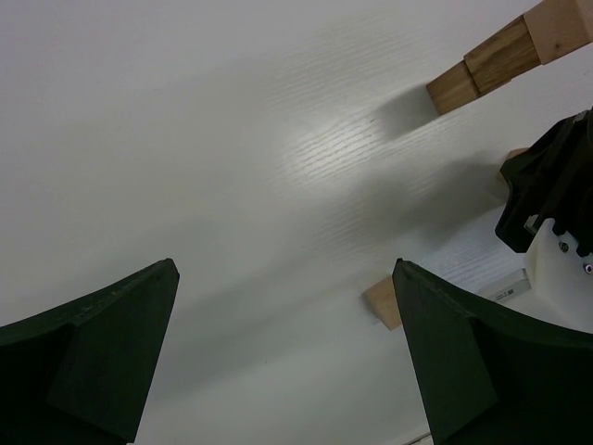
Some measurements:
The camera is separated from the tower @ 500,58 by 22.5 centimetres.
The camera is separated from the point at 105,162 by 29.0 centimetres.
The camera is separated from the point at 577,250 by 20.2 centimetres.
The camera is separated from the point at 294,295 by 31.2 centimetres.
